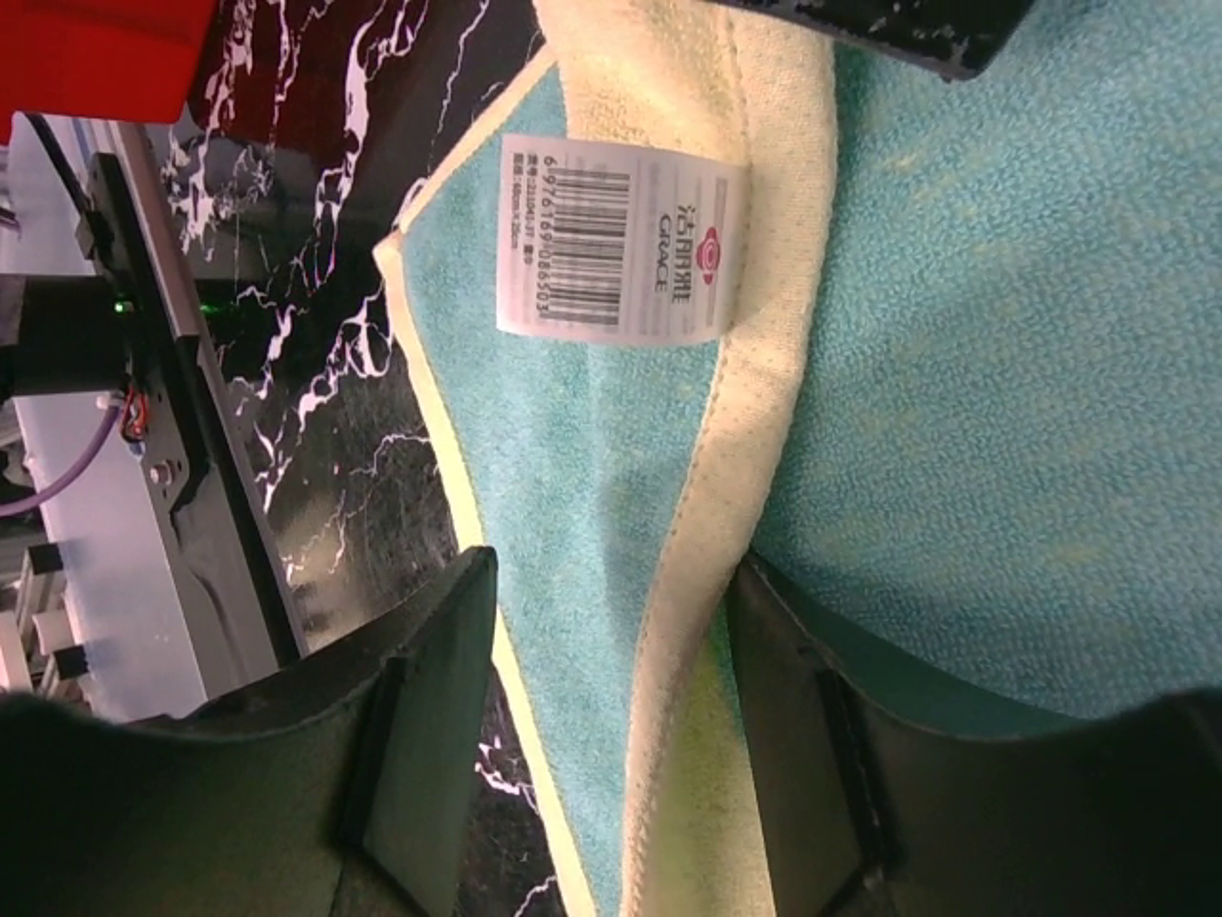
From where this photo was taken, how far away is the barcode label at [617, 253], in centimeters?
11.4 centimeters.

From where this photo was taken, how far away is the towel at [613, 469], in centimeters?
16.4 centimeters.

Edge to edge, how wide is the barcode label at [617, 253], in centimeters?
4.0 centimeters.

